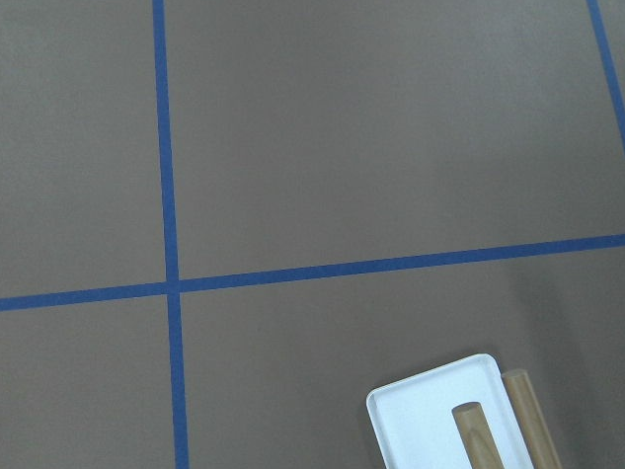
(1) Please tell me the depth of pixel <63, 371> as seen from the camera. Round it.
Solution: approximately 35 cm
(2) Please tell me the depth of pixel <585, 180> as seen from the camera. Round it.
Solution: approximately 39 cm
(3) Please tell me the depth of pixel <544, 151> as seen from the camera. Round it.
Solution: approximately 40 cm
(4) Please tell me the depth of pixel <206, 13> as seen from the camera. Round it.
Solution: approximately 41 cm
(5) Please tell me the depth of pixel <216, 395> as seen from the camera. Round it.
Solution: approximately 35 cm
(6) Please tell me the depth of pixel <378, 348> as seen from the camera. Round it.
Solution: approximately 36 cm
